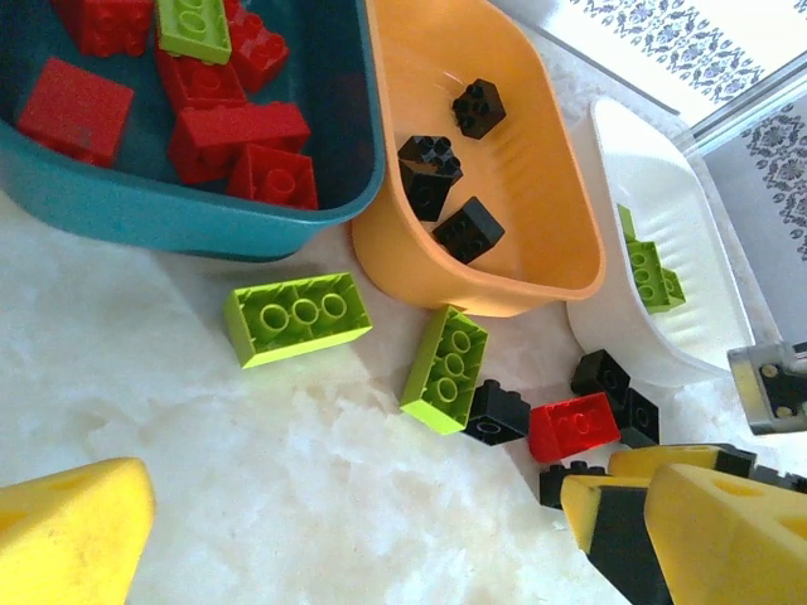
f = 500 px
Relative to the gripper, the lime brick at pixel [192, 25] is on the left.
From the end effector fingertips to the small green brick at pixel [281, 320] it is 148mm.
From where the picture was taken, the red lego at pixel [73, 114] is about 195mm away.
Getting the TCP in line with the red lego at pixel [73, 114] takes 129mm to the left and 55mm up.
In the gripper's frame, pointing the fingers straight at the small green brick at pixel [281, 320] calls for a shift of 54mm to the left and 34mm down.
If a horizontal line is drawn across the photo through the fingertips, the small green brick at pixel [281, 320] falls above it.
